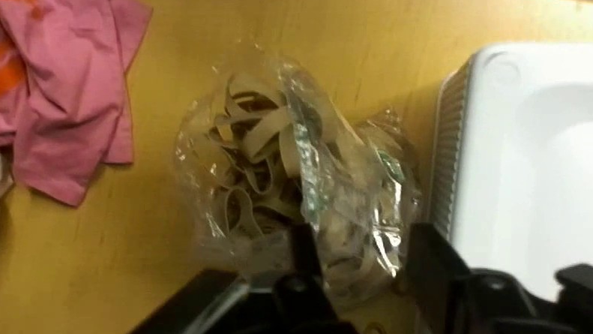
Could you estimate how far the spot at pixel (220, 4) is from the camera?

20.9 in.

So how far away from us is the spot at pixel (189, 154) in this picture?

14.6 in.

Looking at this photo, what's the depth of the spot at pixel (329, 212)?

12.3 in.

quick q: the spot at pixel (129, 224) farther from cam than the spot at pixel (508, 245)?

Yes.

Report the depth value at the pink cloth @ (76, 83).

20.3 in.

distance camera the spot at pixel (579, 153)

12.7 in.

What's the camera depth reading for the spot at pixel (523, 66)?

12.8 in.

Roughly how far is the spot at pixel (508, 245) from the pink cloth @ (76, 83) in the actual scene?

15.8 in.

